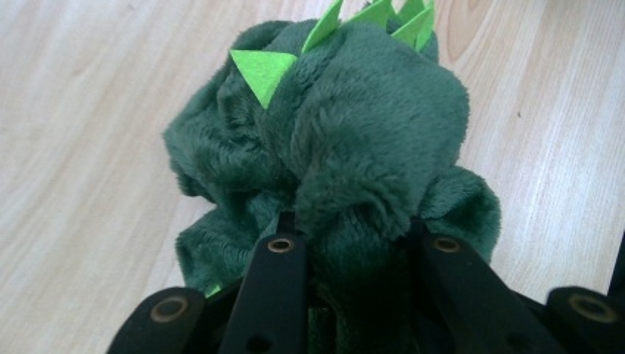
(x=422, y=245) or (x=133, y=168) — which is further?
(x=133, y=168)

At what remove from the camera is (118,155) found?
0.657ft

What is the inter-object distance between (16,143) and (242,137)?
0.574ft

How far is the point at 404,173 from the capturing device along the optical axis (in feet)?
0.266

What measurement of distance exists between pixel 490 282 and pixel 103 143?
221 mm

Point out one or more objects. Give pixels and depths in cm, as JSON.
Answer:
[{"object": "plush", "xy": [347, 139], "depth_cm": 8.4}]

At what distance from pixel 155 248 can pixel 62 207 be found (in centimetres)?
6.4

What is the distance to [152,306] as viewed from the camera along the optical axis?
2.37 inches

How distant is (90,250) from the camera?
193 millimetres

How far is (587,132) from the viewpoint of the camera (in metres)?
0.203

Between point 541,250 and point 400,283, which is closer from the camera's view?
point 400,283

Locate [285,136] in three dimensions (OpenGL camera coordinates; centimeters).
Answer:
(-0.9, 1.3, -10.4)

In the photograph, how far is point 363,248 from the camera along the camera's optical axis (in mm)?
81

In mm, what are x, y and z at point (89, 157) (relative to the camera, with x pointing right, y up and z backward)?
(-141, 13, -200)

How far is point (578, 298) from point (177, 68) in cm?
22.2

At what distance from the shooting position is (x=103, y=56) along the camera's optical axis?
20.8 cm

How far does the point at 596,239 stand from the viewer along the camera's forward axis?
196 millimetres

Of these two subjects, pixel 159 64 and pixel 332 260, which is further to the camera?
pixel 159 64
